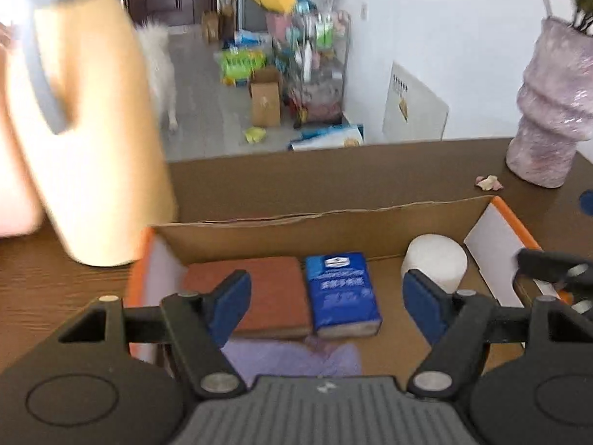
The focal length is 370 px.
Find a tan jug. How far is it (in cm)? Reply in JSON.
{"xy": [97, 124], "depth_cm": 23.9}
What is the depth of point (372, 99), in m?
1.652
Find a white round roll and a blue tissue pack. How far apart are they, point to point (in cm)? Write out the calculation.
White round roll: pixel (435, 262), depth: about 31.5 cm
Blue tissue pack: pixel (343, 294), depth: about 28.9 cm
Difference across the image: about 8.7 cm
Depth difference = 31.5 - 28.9 = 2.6 cm
Total distance = sqrt(difference across the image^2 + depth difference^2) = sqrt(8.7^2 + 2.6^2) = 9.1 cm
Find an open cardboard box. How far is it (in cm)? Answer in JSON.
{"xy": [331, 228], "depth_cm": 31.5}
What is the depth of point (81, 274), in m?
0.301
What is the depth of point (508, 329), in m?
0.085
